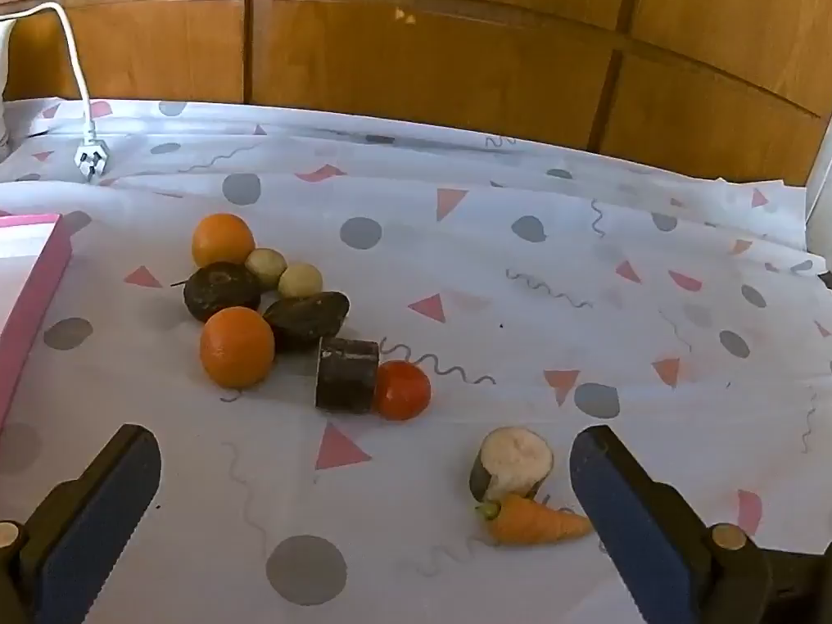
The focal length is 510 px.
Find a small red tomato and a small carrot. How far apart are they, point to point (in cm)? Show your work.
Small red tomato: at (402, 391), depth ≈ 23.1 cm
Small carrot: at (535, 524), depth ≈ 17.9 cm
Offset across the image ≈ 7.0 cm
Depth offset = 23.1 − 17.9 = 5.2 cm
Straight-line distance = √(offset across the image² + depth offset²) = √(7.0² + 5.2²) = 8.7 cm
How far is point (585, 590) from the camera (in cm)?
16.5
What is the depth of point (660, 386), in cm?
26.9
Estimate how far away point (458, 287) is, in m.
0.330
